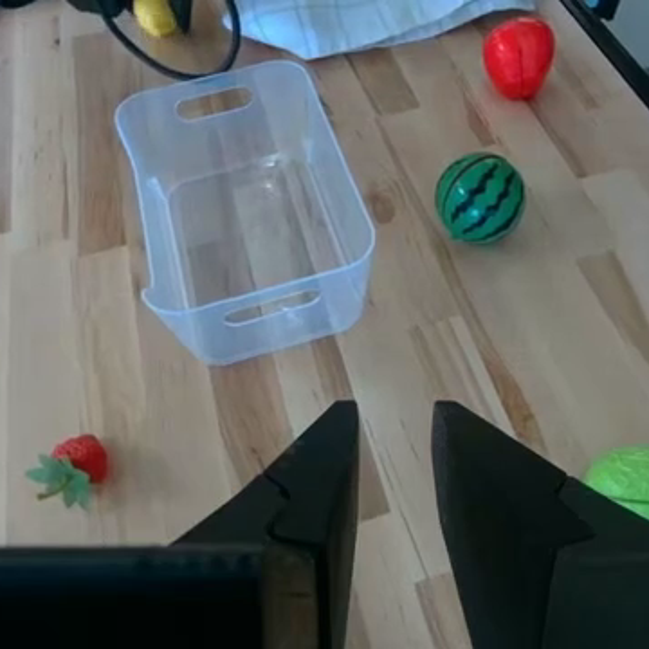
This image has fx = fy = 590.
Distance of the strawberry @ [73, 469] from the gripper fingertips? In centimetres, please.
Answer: roughly 28.5 cm
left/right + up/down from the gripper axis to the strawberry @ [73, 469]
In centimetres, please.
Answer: left: 17.0 cm, then down: 13.2 cm
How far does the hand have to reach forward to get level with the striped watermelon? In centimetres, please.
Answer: roughly 30.8 cm
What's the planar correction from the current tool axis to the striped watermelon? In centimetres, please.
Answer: right: 7.4 cm, then up: 1.2 cm
